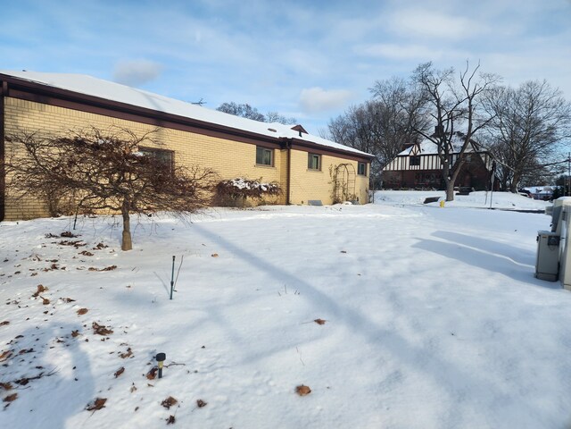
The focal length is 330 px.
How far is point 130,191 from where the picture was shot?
16.7 feet

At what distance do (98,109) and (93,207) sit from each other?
23.3 ft

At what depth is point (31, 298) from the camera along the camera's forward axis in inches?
140

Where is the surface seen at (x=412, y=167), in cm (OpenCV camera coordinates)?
(1786, -658, 4641)

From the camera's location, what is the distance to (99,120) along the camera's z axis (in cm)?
1067

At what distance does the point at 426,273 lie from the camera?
180 inches

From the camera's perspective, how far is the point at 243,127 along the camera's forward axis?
16.3 metres

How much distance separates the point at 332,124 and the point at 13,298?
54.5m

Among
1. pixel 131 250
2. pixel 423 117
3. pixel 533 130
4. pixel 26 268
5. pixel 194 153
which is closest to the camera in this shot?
pixel 26 268

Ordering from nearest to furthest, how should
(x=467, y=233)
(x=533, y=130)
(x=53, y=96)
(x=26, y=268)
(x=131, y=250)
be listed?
(x=26, y=268) → (x=131, y=250) → (x=467, y=233) → (x=53, y=96) → (x=533, y=130)

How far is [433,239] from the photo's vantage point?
7.09 metres

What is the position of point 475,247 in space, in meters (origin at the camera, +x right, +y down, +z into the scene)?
(3.68, 0.63, 6.41)

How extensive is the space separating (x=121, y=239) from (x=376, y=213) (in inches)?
391

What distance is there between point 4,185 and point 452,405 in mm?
7599

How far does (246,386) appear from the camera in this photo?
2.25 meters

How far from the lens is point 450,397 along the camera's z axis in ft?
7.02

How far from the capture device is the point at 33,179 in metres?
4.76

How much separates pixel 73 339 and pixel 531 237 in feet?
30.1

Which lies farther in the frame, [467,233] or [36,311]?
[467,233]

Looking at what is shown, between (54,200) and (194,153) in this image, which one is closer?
(54,200)

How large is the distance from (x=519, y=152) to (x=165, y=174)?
42.2m

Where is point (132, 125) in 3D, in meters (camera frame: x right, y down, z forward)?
(-5.30, -3.08, 11.45)

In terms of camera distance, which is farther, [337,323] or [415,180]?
[415,180]
